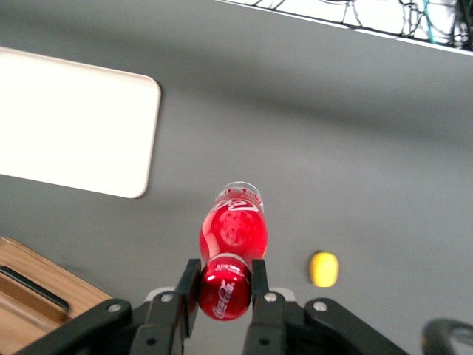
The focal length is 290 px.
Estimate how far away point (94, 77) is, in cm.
60.6
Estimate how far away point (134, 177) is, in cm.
63.0
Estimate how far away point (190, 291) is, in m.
0.124
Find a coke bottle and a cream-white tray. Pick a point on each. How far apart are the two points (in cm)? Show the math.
Coke bottle: at (233, 233), depth ≈ 18.5 cm
Cream-white tray: at (70, 125), depth ≈ 61.7 cm
Offset in the image plane ≈ 39.5 cm
Depth offset = 61.7 - 18.5 = 43.2 cm
Total distance = √(offset in the image plane² + depth offset²) = √(39.5² + 43.2²) = 58.5 cm
